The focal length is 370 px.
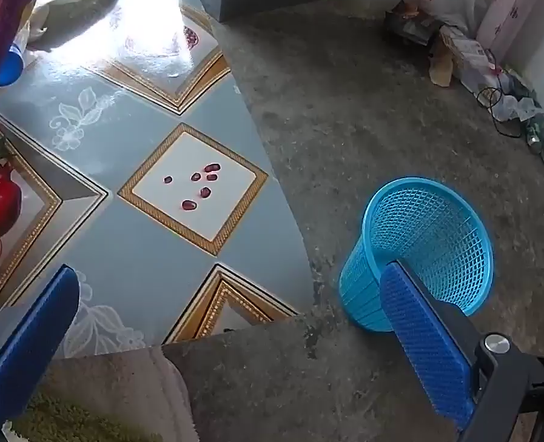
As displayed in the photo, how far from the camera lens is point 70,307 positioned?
101 millimetres

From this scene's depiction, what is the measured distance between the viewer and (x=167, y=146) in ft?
0.75

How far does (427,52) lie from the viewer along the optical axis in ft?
3.91

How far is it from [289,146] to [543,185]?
902mm

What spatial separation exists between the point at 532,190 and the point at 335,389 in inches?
35.03

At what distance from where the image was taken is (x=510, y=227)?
0.90 metres

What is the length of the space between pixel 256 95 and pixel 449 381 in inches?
37.80

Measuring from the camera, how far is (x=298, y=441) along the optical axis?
58.4 centimetres

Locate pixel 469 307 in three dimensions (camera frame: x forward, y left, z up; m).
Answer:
(0.525, -0.313, -0.144)

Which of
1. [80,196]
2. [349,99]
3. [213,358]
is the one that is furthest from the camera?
[349,99]

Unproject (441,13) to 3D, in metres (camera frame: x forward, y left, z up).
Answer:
(1.214, -0.707, 0.785)

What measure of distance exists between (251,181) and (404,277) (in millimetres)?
142

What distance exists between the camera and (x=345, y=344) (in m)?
0.69

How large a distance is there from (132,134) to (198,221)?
2.99 inches

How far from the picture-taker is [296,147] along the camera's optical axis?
0.89m

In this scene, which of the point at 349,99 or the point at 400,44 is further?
the point at 400,44

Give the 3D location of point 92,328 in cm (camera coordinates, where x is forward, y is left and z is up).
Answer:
(16.5, 8.6, -5.6)

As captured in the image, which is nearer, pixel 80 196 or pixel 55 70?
pixel 80 196

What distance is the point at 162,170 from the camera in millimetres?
218

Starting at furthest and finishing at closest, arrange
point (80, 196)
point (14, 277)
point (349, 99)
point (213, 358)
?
point (349, 99)
point (213, 358)
point (80, 196)
point (14, 277)

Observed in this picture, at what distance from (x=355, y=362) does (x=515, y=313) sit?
1.512ft

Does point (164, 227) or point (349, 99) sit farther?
point (349, 99)

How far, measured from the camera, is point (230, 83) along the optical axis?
0.27m
